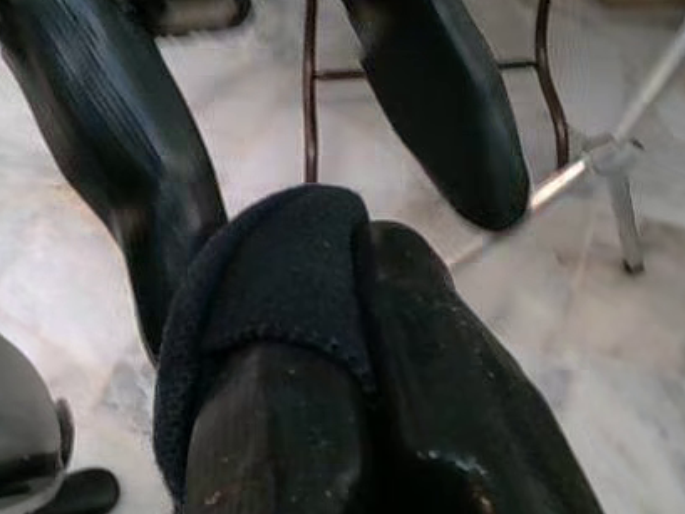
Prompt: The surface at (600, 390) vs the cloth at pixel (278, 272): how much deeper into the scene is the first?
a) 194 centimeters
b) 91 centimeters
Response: b)

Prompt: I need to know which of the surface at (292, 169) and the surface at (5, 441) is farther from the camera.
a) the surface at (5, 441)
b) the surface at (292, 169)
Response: b)

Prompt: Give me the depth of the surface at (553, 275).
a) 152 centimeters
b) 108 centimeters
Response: b)

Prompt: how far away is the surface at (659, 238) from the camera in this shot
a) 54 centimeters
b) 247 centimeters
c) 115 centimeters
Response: c)

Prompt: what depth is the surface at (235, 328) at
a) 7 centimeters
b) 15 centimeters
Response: a)

